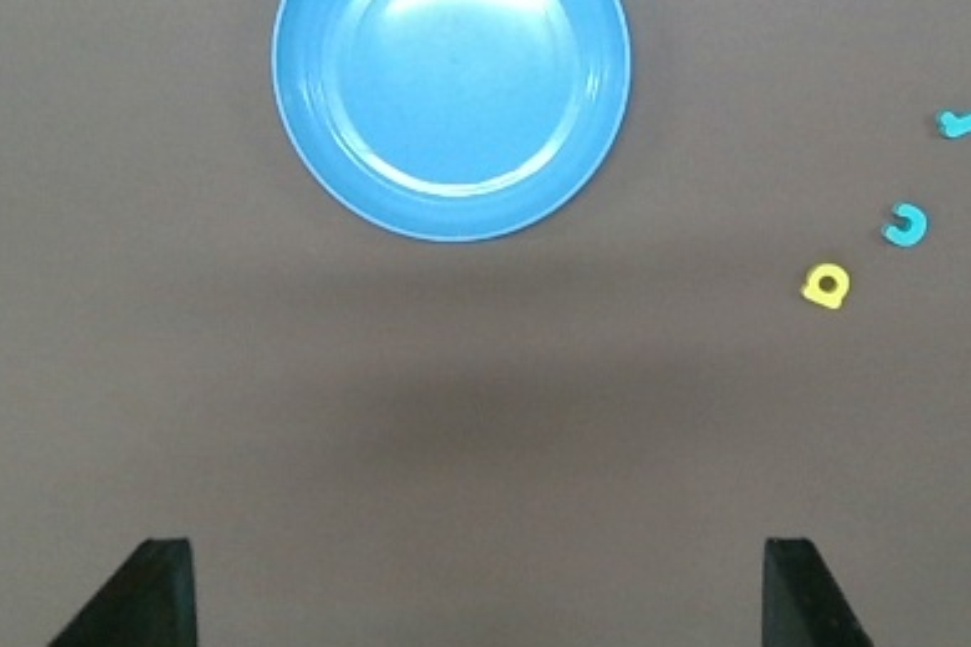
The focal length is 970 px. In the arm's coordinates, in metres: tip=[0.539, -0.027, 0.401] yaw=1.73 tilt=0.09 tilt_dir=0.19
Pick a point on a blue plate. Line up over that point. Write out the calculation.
Blue plate: pixel (449, 48)
Where the gripper would land: (523, 180)
Gap right in the image ≈ -0.041 m
Gap up in the image ≈ 0.075 m
Image right, in the arm's axes = (cos(yaw), sin(yaw)) = (cos(1.73), sin(1.73)) = (-0.159, 0.987)
Image up, in the arm's axes = (-sin(yaw), cos(yaw)) = (-0.987, -0.159)
Move = gap right × image right + gap up × image up = -0.041 × (-0.159, 0.987) + 0.075 × (-0.987, -0.159) = (-0.068, -0.052) m
Target = tip + move = (0.539, -0.027) + (-0.068, -0.052) = (0.471, -0.079) m
Distance to move = √((-0.068)² + (-0.052)²) = 0.086 m
Lined up to begin with (within 0.02 m)? 0.086 ≥ 0.02, so no
